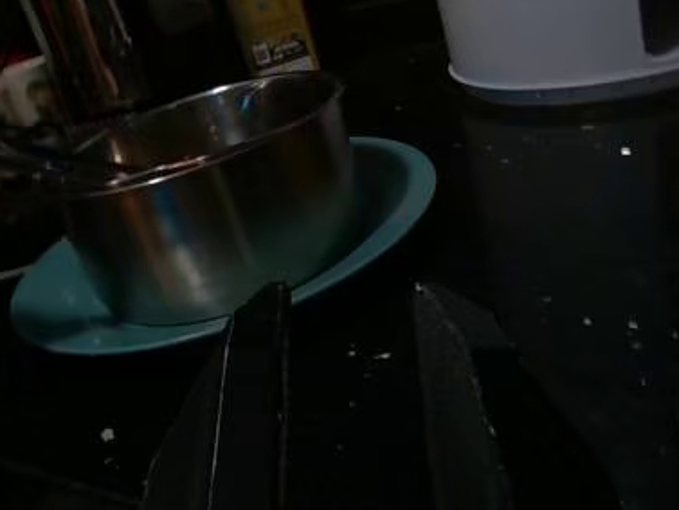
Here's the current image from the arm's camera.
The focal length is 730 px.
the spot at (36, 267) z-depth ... 376 mm.
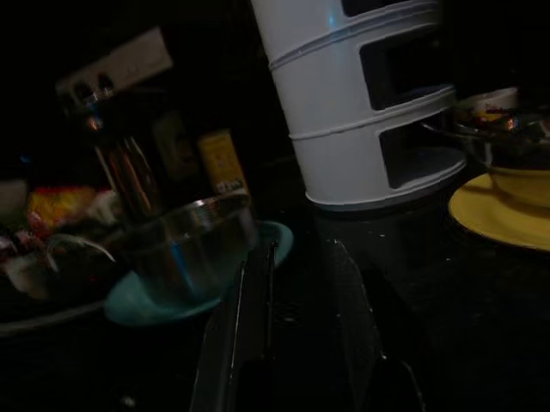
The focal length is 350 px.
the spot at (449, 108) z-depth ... 454 mm.
